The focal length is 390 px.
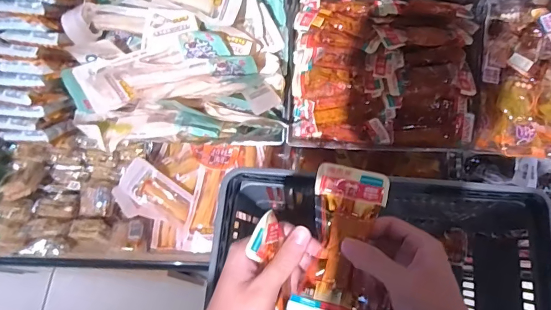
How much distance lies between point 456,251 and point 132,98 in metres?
0.63

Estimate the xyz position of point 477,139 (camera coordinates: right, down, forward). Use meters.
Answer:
(0.323, -0.024, 0.590)

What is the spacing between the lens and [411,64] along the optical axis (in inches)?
23.16

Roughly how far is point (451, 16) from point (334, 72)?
0.20m

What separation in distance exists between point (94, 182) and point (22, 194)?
119 mm

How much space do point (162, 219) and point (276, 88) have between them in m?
0.38

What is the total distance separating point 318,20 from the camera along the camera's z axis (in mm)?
602

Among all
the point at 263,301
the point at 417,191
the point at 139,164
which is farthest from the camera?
the point at 139,164

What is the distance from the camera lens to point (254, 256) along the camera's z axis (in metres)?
0.36

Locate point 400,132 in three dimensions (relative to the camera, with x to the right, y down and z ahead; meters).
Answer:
(0.203, -0.036, 0.612)

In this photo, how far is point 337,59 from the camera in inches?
23.39

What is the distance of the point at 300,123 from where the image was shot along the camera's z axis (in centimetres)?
64.9

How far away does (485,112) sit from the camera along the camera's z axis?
0.59m

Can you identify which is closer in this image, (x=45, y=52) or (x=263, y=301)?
(x=263, y=301)

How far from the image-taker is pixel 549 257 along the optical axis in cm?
51.8

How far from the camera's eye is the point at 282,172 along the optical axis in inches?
22.73

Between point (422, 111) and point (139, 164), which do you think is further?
point (139, 164)

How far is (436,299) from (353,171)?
5.25 inches

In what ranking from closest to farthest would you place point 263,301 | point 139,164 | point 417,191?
point 263,301 < point 417,191 < point 139,164

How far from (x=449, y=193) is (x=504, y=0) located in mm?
348

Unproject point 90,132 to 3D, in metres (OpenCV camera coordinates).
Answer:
(-0.263, -0.034, 0.605)

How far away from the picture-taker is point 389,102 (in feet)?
1.92

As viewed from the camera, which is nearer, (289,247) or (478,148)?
(289,247)
